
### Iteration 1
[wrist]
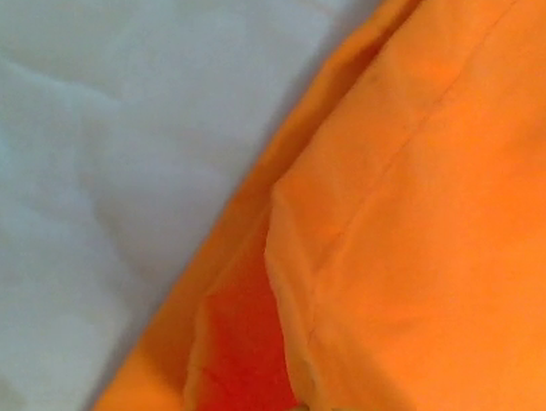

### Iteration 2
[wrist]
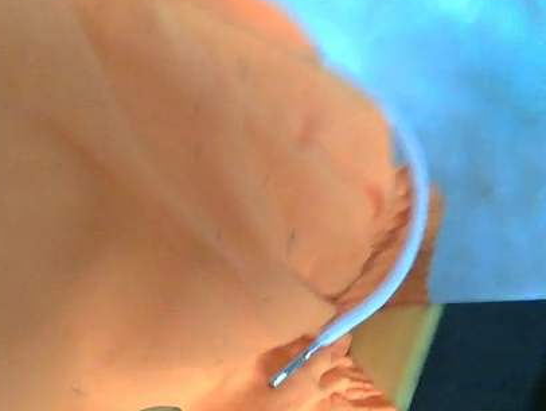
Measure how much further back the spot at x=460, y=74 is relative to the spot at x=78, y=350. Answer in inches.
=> 4.5
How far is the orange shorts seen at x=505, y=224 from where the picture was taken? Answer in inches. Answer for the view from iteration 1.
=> 6.0

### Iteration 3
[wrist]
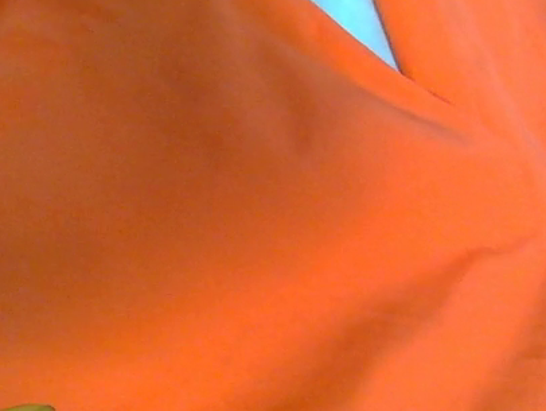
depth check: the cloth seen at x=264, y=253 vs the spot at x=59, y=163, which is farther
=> cloth seen at x=264, y=253

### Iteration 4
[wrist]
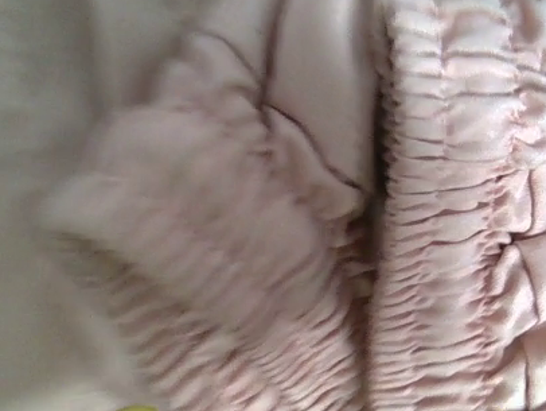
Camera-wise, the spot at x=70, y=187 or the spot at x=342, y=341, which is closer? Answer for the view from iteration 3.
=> spot at x=70, y=187
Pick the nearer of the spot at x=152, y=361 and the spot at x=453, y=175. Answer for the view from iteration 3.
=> spot at x=152, y=361
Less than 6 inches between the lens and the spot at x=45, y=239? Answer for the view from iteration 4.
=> yes
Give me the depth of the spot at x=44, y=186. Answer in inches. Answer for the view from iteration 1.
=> 4.6
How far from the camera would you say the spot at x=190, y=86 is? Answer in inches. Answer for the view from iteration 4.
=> 4.6
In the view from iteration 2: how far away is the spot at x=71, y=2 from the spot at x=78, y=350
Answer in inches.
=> 3.9
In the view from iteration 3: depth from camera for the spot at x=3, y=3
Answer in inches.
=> 6.4
